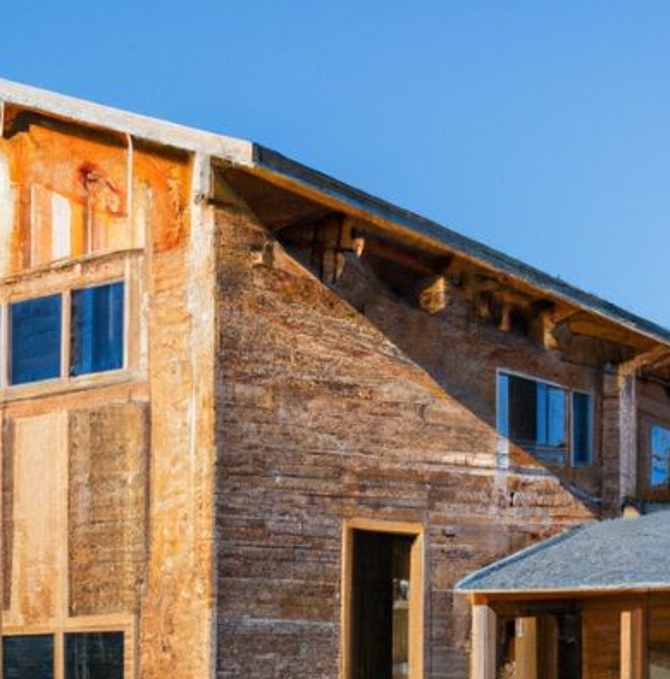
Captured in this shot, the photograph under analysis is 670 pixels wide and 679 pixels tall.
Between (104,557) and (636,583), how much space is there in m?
5.42

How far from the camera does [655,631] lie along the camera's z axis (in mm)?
21463

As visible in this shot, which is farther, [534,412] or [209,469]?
[534,412]

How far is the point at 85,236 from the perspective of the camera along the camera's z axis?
19142mm

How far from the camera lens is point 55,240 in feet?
63.8

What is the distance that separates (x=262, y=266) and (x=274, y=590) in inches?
129

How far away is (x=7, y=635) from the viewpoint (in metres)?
19.2

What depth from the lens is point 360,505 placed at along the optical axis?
61.7ft

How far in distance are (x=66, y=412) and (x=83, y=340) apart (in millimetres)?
783

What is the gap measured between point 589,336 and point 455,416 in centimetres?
304

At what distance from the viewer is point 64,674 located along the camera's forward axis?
18611 millimetres

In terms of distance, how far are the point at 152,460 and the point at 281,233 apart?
2.69 meters

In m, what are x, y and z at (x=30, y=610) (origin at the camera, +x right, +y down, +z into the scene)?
(-3.22, 2.87, 19.00)

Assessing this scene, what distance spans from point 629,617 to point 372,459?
3163 millimetres

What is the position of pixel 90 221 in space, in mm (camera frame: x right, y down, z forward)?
(-2595, -1252, 19110)

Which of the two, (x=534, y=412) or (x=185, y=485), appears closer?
(x=185, y=485)

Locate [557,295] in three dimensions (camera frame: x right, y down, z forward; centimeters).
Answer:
(254, -50, 2038)

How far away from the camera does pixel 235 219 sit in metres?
18.1

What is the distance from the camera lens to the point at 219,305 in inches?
703

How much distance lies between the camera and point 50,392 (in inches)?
752
